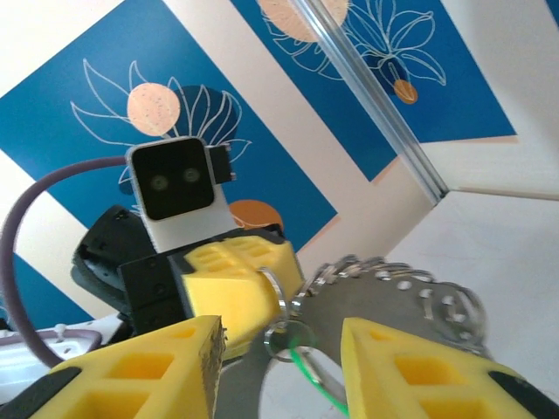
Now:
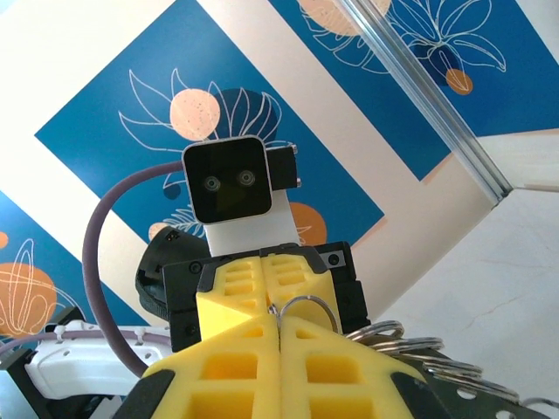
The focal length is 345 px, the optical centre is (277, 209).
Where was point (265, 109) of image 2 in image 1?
[226, 108]
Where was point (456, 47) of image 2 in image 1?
[404, 60]
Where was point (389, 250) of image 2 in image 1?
[341, 246]
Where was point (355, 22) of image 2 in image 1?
[313, 29]
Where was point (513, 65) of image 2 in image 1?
[451, 80]
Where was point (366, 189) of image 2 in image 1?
[321, 189]
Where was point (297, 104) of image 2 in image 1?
[257, 104]
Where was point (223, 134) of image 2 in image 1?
[182, 131]
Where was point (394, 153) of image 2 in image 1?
[347, 155]
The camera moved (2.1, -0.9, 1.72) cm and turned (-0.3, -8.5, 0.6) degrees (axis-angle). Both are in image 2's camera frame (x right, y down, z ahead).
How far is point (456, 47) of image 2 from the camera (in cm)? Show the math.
Match in image 1: (404, 60)
Lens distortion: small
With the camera's turn undone = (404, 60) rotated by (0.3, 8.5, -0.6) degrees = (465, 46)
Parallax in x = 465 − 456 = 9 px, too small to triangulate
Depth by eye ≈ 58.6 cm
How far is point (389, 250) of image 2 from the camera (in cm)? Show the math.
Match in image 1: (341, 246)
Lens distortion: small
With the camera's turn undone = (341, 246) rotated by (0.3, 8.5, -0.6) degrees = (396, 245)
Parallax in x = 396 − 389 = 7 px, too small to triangulate
Depth by eye ≈ 77.2 cm
